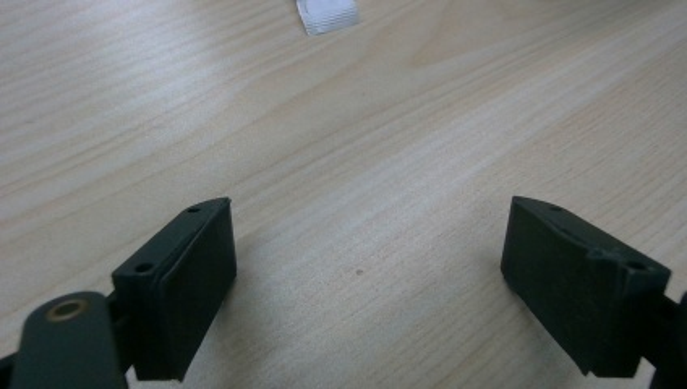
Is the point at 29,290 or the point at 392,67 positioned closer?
the point at 29,290

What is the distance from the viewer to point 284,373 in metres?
0.090

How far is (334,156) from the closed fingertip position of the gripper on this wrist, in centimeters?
2.6

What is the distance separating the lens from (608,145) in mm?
126

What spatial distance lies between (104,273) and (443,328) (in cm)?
9.8

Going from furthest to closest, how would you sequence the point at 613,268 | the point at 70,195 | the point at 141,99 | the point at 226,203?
the point at 141,99, the point at 70,195, the point at 226,203, the point at 613,268

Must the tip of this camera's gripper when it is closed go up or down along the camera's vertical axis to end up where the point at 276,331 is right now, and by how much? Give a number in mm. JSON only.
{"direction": "down", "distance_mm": 29}

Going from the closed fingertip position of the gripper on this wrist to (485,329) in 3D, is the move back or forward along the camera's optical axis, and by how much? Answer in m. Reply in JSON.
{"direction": "back", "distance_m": 0.018}

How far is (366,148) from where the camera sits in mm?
124

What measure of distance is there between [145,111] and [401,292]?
11.3 centimetres

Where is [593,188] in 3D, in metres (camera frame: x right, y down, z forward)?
(0.084, -0.002, 0.117)

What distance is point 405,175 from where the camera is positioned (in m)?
0.119

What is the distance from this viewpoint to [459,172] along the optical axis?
0.120 m

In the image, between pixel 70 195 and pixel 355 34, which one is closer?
pixel 70 195

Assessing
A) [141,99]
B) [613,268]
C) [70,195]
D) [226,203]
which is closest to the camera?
[613,268]

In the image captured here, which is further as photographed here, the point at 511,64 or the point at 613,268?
the point at 511,64

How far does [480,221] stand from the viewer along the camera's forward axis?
11.1 centimetres

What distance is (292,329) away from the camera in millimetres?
95

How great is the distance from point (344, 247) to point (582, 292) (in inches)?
2.39

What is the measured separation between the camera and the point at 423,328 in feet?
0.314

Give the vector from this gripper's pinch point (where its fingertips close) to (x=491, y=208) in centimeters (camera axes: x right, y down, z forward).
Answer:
(3.8, -0.3, 0.0)

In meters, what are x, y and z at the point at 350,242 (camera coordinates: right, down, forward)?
(0.002, 0.014, 0.107)

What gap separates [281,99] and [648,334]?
0.123 meters

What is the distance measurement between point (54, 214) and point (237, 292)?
0.218 ft

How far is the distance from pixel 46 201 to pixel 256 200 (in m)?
0.068

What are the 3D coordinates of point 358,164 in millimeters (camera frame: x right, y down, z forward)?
(5, -10, 121)

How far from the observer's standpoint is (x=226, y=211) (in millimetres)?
84
